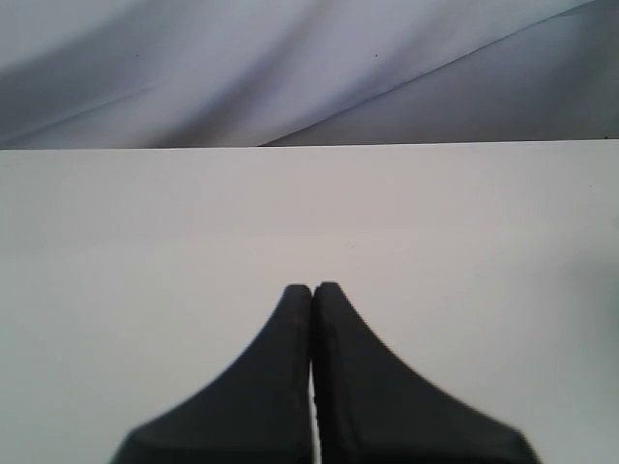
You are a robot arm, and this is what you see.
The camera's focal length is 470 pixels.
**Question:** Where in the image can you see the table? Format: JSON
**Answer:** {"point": [145, 243]}

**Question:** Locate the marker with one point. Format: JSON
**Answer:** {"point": null}

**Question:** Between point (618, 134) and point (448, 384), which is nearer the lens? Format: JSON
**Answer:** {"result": "point (448, 384)"}

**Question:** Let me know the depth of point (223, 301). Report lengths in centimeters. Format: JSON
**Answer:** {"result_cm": 41.2}

